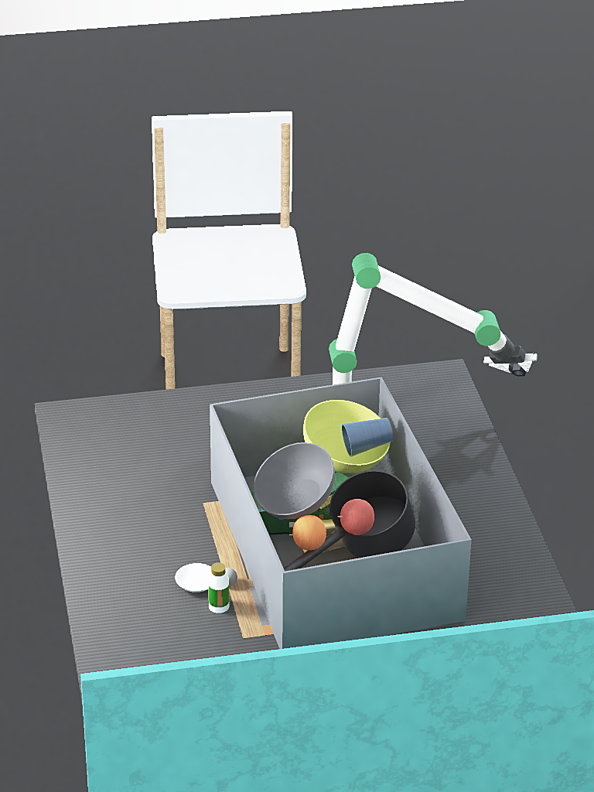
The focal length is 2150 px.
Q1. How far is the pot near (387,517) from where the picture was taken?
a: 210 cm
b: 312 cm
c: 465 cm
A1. c

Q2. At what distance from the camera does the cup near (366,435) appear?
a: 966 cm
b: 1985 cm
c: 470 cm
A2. c

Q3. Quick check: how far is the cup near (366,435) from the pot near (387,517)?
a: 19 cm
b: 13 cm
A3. a

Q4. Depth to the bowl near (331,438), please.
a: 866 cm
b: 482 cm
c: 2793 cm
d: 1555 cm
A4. b

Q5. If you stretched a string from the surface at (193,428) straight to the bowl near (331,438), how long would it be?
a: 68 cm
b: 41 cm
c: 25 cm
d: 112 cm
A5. b

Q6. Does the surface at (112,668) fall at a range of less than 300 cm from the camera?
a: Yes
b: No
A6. b

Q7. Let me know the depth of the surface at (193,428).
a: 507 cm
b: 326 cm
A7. a

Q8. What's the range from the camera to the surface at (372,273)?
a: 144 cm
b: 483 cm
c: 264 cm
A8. b

